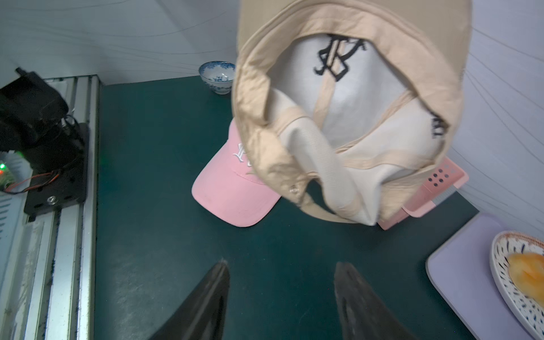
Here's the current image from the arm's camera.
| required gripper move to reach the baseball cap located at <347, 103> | Right 0.074 metres, up 0.051 metres, forward 0.152 metres. |
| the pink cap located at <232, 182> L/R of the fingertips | Left. |
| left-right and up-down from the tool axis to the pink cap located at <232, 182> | Left 0.090 metres, down 0.104 metres. |
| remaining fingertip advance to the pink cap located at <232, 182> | 0.254 metres. |
